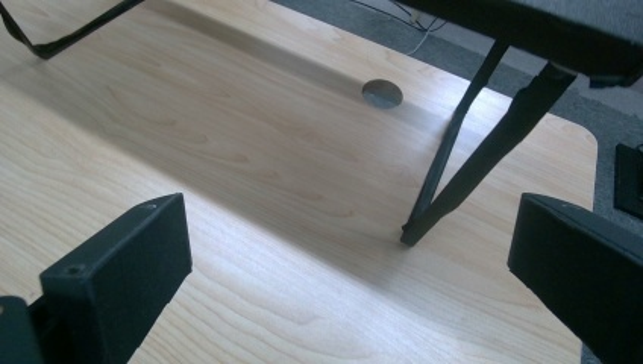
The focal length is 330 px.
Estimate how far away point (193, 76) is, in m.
0.371
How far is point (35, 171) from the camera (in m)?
0.299
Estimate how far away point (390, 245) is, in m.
0.291
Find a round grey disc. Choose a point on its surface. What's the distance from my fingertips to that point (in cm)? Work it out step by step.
Where the fingertips would meet: at (346, 207), depth ≈ 11.2 cm
Round grey disc: at (382, 93), depth ≈ 38.3 cm
Ahead = object depth − fingertip depth = 38.3 − 11.2 = 27.1 cm
Right of the fingertips ≈ 6.4 cm
Down from the fingertips ≈ -11.3 cm
Straight-line distance = √(ahead² + right² + down²) = √(27.1² + 6.4² + (-11.3)²) = 30.1 cm
